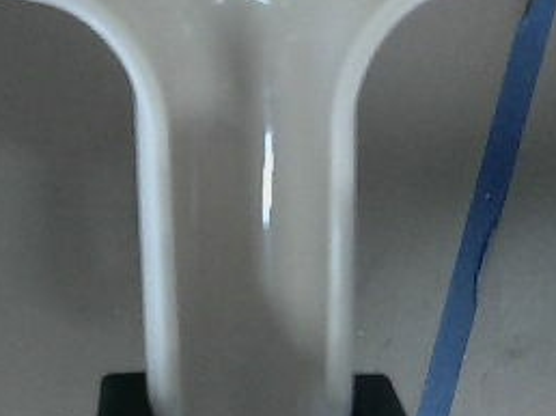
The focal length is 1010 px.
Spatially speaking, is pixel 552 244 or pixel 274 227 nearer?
pixel 274 227

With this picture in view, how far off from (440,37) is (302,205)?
151 mm

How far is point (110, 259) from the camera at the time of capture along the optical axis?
0.277 m

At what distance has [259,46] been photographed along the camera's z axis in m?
0.146

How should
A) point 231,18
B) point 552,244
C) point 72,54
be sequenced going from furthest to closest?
1. point 552,244
2. point 72,54
3. point 231,18

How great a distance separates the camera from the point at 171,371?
0.474 ft

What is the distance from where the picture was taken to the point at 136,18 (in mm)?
139

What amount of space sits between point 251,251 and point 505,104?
162mm

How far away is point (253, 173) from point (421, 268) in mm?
158

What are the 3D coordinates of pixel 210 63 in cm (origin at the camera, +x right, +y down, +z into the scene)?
(-1.0, -2.1, 14.5)

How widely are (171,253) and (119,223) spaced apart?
0.439 feet

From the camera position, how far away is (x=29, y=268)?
0.272 meters

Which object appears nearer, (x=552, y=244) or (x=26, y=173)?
(x=26, y=173)

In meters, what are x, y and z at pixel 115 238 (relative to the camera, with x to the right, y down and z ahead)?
(-0.045, 0.008, 0.275)

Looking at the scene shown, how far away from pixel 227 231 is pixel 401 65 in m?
0.148

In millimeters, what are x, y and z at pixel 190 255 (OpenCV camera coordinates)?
(-13, 7, 146)

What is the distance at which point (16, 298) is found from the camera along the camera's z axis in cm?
27.3

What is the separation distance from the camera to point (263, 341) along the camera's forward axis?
148 millimetres

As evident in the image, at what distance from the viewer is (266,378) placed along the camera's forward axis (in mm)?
148

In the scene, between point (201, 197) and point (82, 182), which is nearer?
point (201, 197)

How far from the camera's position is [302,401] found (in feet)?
0.485

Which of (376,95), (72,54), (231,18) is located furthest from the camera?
(376,95)

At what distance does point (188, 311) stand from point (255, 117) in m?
0.030
